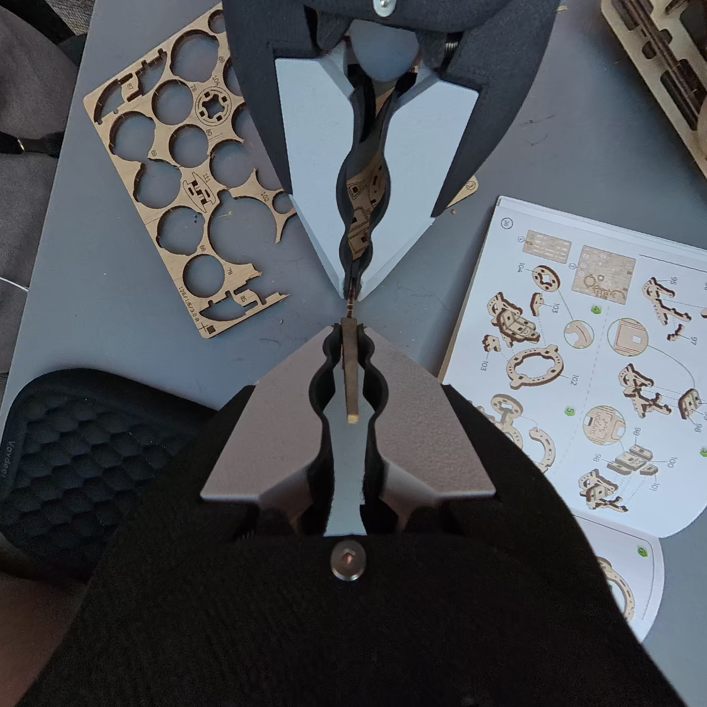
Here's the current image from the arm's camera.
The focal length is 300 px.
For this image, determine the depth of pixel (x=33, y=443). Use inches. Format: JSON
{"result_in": 7.2}
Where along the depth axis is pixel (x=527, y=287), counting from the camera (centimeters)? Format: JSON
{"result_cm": 16.0}
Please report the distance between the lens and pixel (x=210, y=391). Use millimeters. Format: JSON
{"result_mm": 189}
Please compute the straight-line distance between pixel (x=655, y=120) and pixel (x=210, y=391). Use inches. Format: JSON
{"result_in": 11.5}
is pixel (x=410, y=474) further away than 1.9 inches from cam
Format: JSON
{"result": true}
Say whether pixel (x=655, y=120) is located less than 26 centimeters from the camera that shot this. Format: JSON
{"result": true}
